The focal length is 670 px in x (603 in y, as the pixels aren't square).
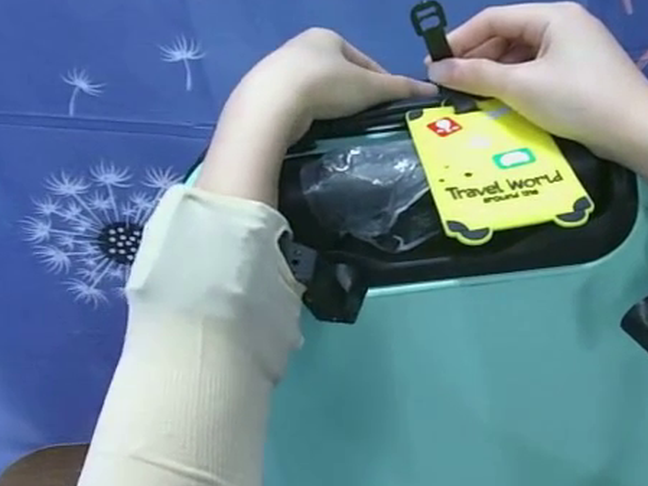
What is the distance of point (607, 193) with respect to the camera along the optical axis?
320 millimetres

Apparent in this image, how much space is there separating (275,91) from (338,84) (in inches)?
1.44

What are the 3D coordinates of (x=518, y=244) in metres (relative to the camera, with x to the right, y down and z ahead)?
(0.100, 0.000, 0.335)

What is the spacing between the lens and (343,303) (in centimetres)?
32.8

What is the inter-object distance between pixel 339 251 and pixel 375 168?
57 mm

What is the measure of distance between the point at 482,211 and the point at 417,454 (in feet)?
0.688

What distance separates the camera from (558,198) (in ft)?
0.935

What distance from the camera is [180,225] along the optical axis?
27.5 centimetres

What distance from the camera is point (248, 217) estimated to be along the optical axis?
27.8 centimetres

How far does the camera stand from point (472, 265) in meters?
0.344

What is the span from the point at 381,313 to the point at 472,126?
0.398 ft

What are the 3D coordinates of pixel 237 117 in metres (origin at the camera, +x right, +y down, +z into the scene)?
(-0.037, -0.061, 0.307)

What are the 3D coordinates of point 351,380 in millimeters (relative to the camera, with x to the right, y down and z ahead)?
(16, 89, 390)

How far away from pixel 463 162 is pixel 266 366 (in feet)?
0.456

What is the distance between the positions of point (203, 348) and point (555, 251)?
184mm

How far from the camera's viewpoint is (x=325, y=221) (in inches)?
13.56

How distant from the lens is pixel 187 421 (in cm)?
25.4

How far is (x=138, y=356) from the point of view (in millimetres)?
269
